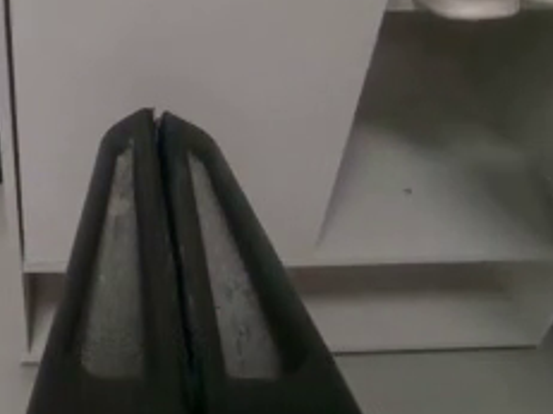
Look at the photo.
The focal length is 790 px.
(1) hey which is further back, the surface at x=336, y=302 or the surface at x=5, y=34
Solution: surface at x=336, y=302
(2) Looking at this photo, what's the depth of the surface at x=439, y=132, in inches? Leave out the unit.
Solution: 33.5
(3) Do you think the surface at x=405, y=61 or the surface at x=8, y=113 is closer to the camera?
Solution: surface at x=8, y=113
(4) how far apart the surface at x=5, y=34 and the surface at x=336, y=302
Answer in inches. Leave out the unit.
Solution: 18.1
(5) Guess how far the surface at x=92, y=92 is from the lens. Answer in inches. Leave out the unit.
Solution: 20.0
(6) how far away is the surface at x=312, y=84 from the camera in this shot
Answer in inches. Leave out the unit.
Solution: 22.0
